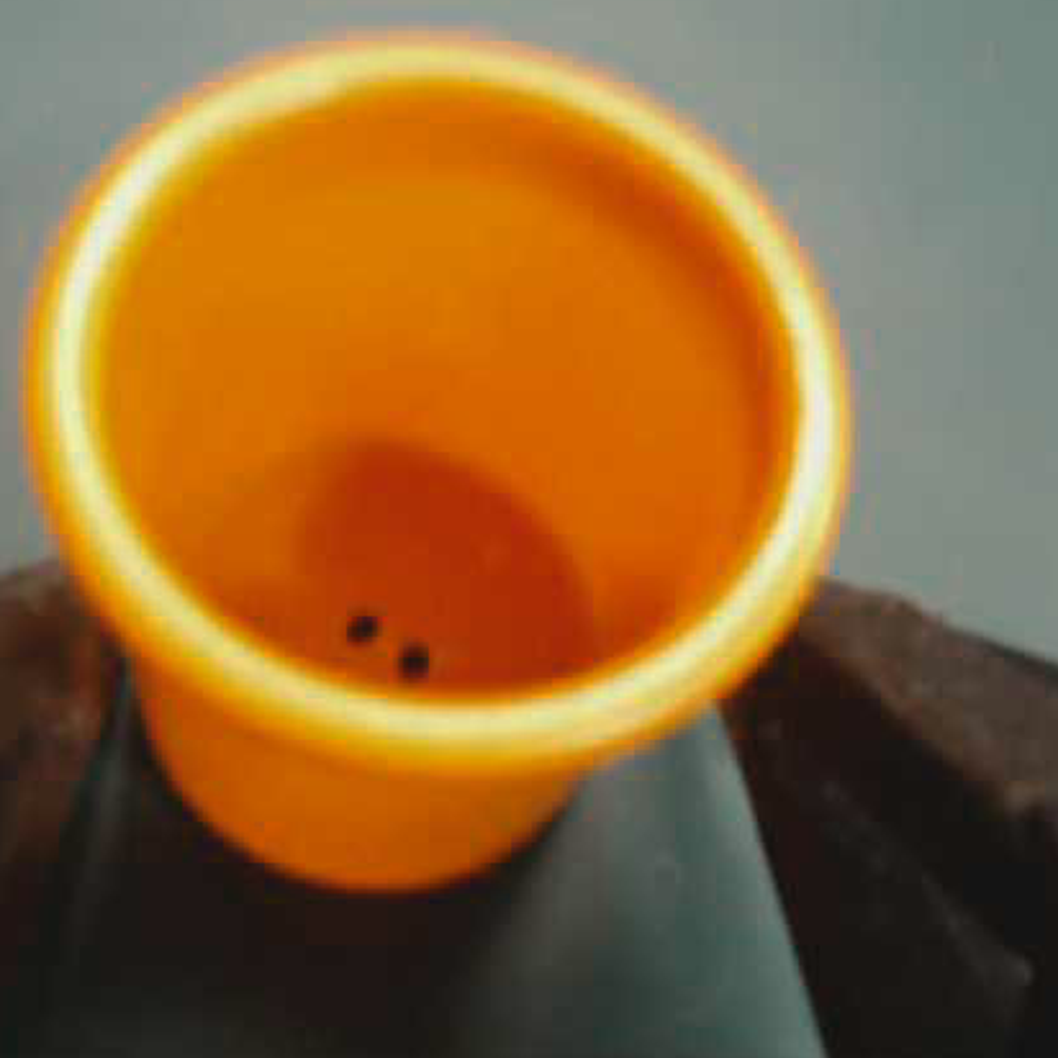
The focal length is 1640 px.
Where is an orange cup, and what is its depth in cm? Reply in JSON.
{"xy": [442, 424], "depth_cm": 13.7}
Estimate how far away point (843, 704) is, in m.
0.12
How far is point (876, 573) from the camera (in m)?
0.18
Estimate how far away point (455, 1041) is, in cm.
15.0
